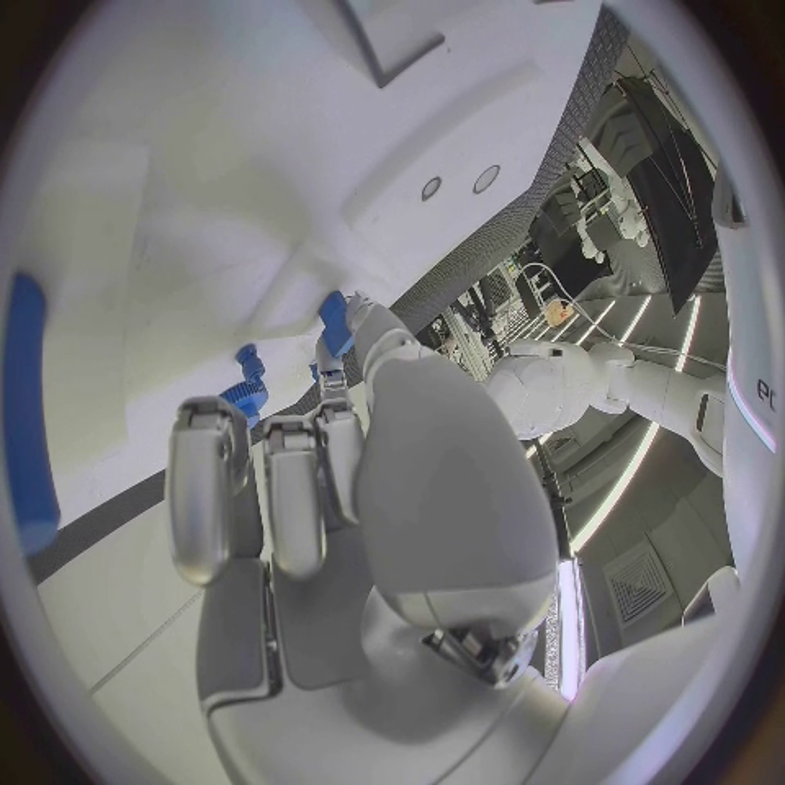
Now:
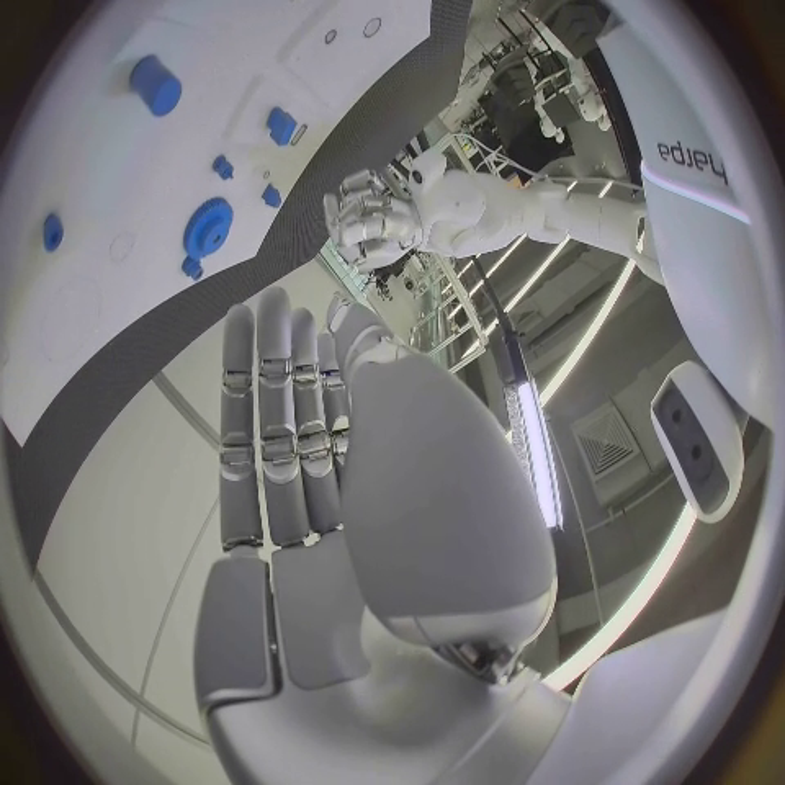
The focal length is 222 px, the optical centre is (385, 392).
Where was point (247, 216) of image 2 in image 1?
[288, 383]
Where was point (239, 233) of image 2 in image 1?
[277, 396]
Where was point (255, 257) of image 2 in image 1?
[296, 404]
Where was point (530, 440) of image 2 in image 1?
[564, 623]
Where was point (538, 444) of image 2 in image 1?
[572, 627]
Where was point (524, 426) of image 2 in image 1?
[559, 606]
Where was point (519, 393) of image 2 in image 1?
[558, 569]
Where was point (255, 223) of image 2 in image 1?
[298, 385]
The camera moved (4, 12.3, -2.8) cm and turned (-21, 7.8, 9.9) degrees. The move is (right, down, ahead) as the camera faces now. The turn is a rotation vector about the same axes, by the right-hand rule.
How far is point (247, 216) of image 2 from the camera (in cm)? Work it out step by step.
In image 1: (288, 383)
Lens distortion: too large to triangulate
Estimated depth ≈ 22.9 cm
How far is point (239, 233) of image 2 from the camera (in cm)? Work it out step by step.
In image 1: (277, 396)
Lens distortion: too large to triangulate
Estimated depth ≈ 24.0 cm
